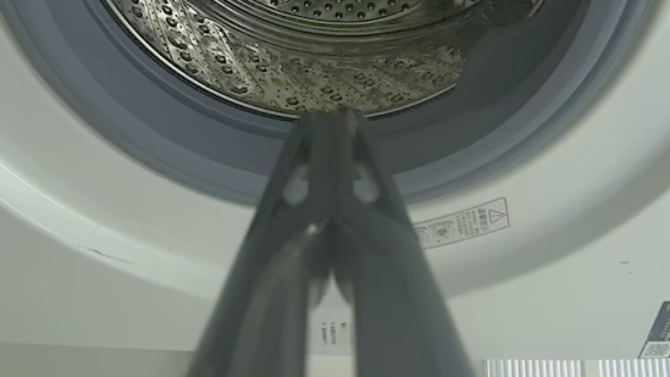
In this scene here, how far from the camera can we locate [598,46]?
0.305 meters

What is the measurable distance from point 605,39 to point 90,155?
31.2 cm

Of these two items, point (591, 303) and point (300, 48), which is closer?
point (591, 303)

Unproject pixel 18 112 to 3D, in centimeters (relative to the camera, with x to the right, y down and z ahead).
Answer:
(-19.3, -4.6, 36.3)

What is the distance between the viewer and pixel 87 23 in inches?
14.19

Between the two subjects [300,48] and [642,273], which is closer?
[642,273]

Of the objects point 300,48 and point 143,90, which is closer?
point 143,90

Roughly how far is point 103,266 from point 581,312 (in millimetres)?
326

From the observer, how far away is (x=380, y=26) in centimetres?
73.6

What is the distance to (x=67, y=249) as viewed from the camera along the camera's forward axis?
0.411 meters

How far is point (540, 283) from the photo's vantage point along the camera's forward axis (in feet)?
1.328

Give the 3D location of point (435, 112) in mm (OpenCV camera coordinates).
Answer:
(67, -51, 401)

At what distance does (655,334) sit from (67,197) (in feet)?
1.362

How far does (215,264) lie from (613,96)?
0.283 meters

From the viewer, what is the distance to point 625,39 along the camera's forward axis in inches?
11.95

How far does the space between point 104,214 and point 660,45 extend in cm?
35.7

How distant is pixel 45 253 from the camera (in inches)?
16.32

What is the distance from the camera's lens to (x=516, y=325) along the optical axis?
43.5cm

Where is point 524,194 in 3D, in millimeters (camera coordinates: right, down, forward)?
(118, 3, 379)

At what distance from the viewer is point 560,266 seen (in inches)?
15.49

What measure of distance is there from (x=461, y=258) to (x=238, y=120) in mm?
179
